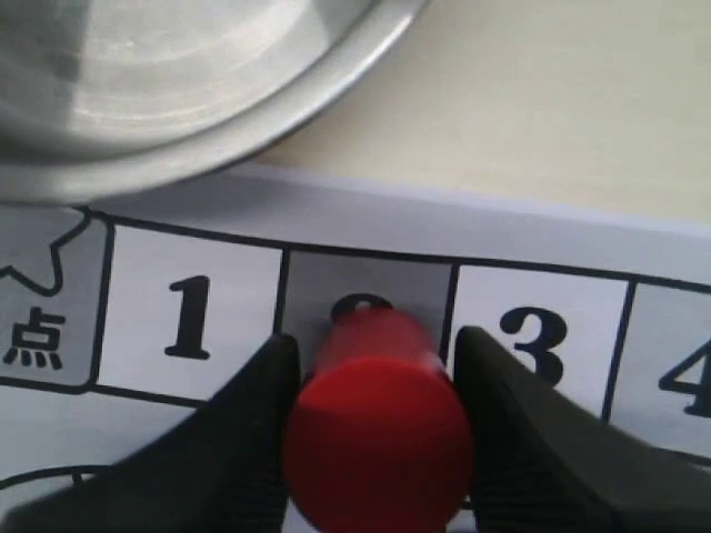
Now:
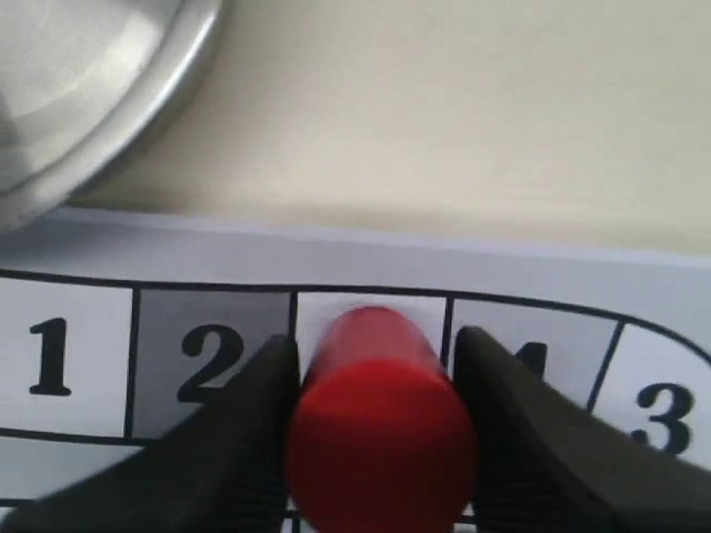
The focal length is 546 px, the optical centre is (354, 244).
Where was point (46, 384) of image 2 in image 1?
[182, 346]
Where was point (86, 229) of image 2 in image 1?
[238, 182]
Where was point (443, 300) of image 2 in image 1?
[620, 286]
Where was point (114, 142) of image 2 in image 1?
[342, 76]
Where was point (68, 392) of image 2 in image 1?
[206, 356]
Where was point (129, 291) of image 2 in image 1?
[278, 252]
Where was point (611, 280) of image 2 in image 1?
out of view
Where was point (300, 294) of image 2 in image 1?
[461, 267]
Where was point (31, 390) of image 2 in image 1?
[167, 351]
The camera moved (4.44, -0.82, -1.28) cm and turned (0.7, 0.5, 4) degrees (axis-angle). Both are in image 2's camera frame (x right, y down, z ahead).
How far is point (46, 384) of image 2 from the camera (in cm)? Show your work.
In image 1: (182, 346)
Lens distortion: small
Without the rotation = (182, 346) rotated by (-0.7, -0.5, -4) degrees = (184, 365)
Parallax in x = 184 - 46 = 138 px
Pixels from centre = 184 - 354 = -170 px
Depth = (focal length × move right - pixels from centre × move ahead) / parallax = (546 × 4.44 - (-170) × (-1.28)) / 138 = (2424.24 - 217.6) / 138 = 2206.64 / 138 = 16.0 cm
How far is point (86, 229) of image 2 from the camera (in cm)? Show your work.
In image 1: (238, 182)
Lens distortion: small
Without the rotation = (238, 182) rotated by (-0.7, -0.5, -4) degrees = (229, 197)
Parallax in x = 229 - 86 = 143 px
Pixels from centre = 229 - 354 = -125 px
Depth = (focal length × move right - pixels from centre × move ahead) / parallax = (546 × 4.44 - (-125) × (-1.28)) / 143 = (2424.24 - 160) / 143 = 2264.24 / 143 = 15.8 cm
